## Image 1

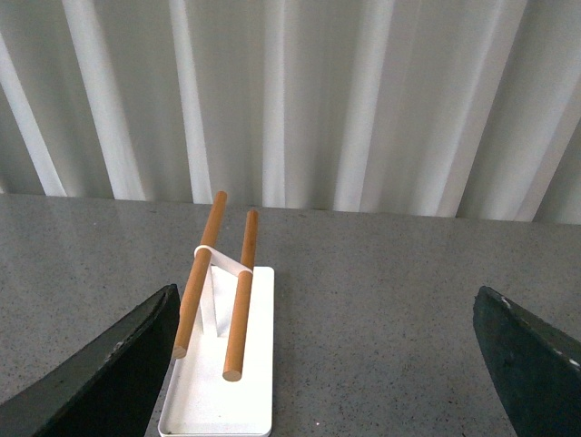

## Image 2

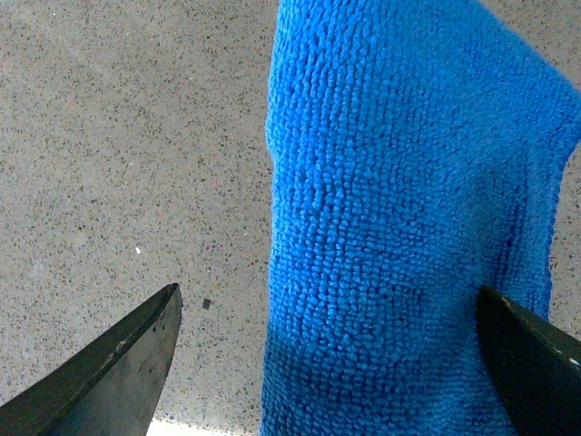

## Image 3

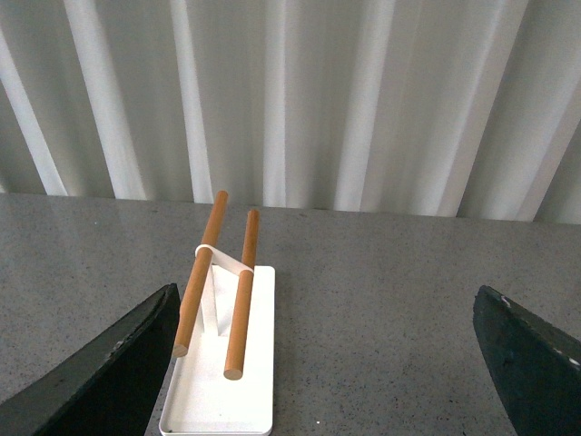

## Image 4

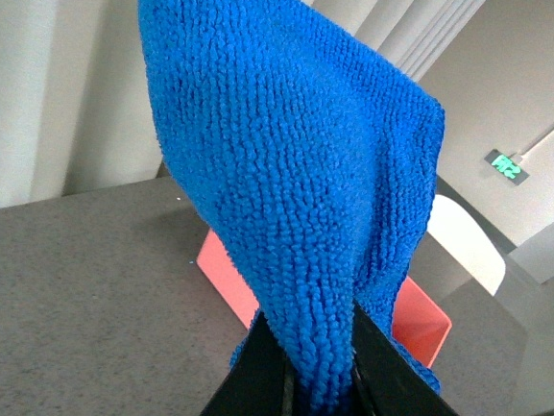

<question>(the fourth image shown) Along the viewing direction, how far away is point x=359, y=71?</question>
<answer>135 mm.</answer>
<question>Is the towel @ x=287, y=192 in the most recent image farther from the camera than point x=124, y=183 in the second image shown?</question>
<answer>No.</answer>
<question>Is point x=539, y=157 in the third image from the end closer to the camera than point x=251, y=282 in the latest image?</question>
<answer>No.</answer>
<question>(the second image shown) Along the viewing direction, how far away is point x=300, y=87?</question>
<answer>80 mm.</answer>
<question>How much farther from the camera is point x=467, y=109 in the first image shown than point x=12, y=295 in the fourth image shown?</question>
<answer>179 mm.</answer>
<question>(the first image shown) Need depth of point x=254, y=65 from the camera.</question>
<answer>578 mm.</answer>
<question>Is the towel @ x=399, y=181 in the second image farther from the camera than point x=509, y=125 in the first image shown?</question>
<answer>No.</answer>
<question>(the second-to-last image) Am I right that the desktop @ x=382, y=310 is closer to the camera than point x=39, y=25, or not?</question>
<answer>Yes.</answer>
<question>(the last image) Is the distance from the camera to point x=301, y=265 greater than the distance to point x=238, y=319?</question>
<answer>No.</answer>
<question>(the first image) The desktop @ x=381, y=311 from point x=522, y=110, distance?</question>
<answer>426 mm.</answer>
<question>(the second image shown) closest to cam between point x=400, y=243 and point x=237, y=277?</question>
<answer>Point x=400, y=243.</answer>
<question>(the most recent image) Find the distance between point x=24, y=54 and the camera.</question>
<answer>336 mm.</answer>
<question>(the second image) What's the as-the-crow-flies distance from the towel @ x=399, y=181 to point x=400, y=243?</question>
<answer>14 mm.</answer>
